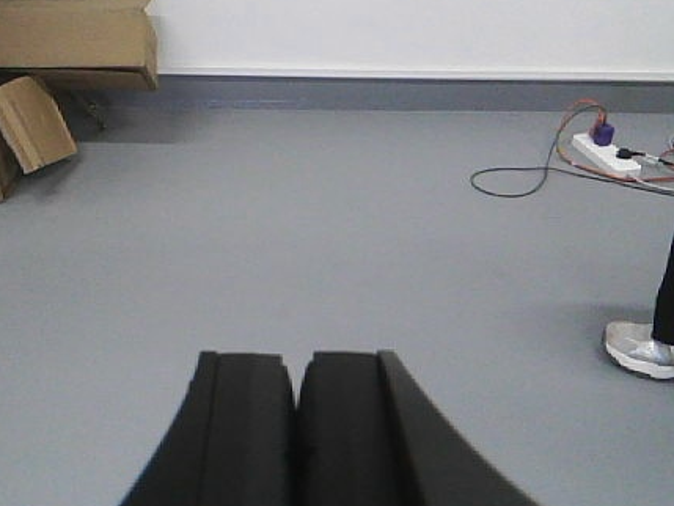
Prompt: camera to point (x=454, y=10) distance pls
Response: about 7.3 ft

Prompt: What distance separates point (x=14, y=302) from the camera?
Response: about 5.1 ft

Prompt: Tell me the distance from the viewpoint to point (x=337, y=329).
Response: about 5.0 ft

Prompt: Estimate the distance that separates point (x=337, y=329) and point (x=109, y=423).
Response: about 1.5 ft

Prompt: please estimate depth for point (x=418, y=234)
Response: about 6.0 ft

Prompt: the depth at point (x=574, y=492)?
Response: about 4.1 ft

